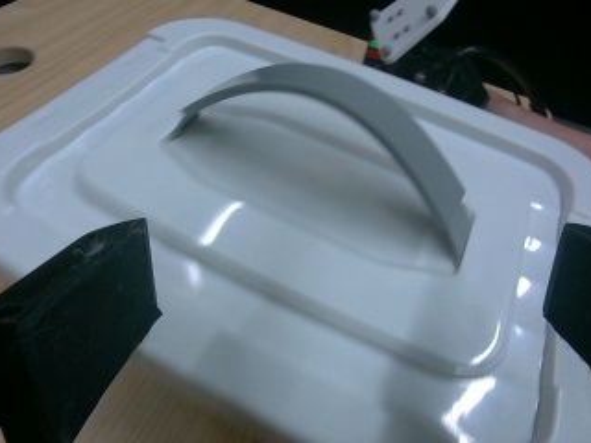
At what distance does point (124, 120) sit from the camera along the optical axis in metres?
0.18

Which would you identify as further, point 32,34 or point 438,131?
point 32,34

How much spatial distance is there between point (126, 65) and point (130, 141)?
0.173 feet

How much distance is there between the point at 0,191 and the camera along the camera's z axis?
15.3 centimetres

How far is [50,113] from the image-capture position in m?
0.18

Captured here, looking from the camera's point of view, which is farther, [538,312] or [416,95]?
[416,95]

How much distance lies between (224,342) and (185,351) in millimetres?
12

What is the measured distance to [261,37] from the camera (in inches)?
8.83

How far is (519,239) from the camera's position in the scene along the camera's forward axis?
16.1 cm

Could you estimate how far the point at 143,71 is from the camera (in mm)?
200

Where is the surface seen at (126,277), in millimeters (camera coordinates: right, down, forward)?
(-31, 10, 76)

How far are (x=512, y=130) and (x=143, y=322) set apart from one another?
0.19m

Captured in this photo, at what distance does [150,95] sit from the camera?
196 mm

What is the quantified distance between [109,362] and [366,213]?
0.11 m

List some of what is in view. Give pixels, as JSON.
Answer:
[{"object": "lid", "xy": [290, 242]}, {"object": "grey arched handle", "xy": [355, 111]}]

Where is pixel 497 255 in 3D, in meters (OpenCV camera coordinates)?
(0.080, 0.013, 0.154)

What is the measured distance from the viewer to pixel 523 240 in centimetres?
16.1

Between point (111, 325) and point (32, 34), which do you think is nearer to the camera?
point (111, 325)
